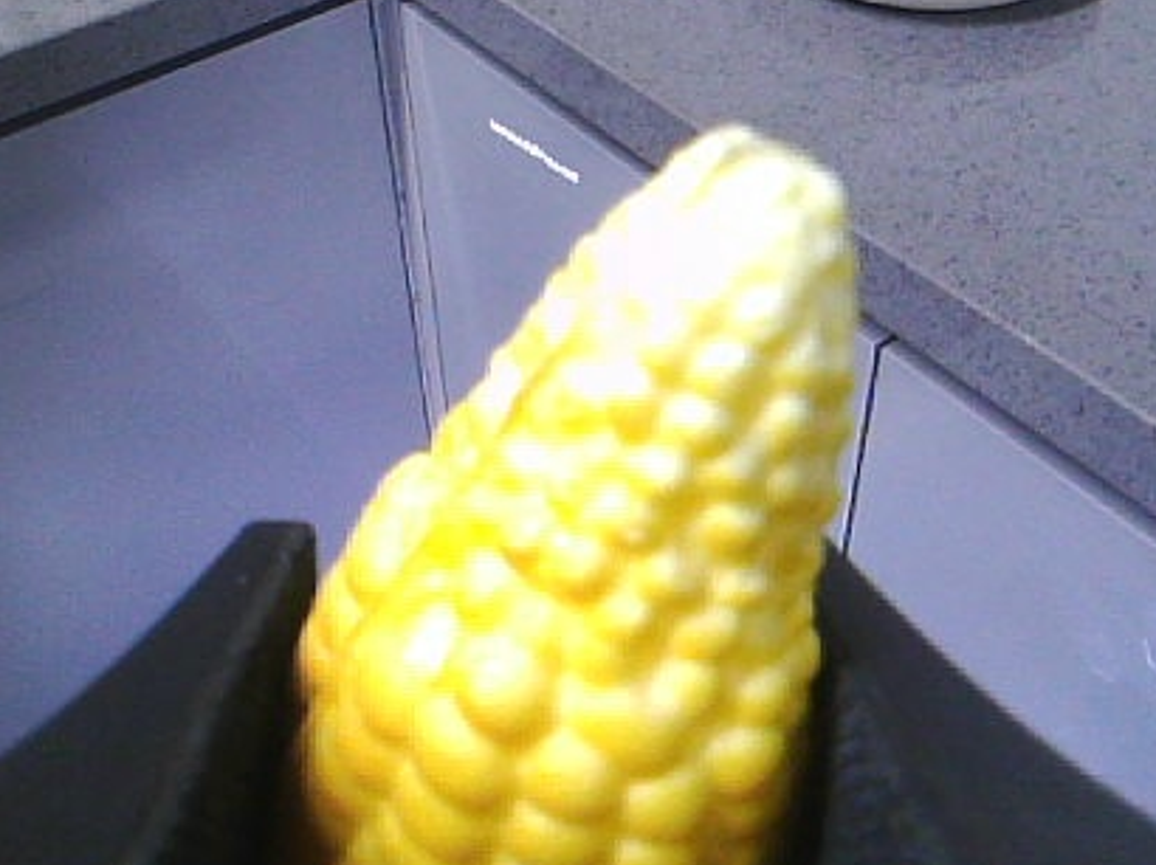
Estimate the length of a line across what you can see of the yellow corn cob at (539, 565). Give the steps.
True span ≈ 3.2 cm
Opposite edges: (350, 539), (811, 603)
Span in pixels = √((811 - 350)² + (603 - 539)²) = 465 px
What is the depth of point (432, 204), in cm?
94.6
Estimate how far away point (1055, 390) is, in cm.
55.0
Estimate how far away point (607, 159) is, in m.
0.732
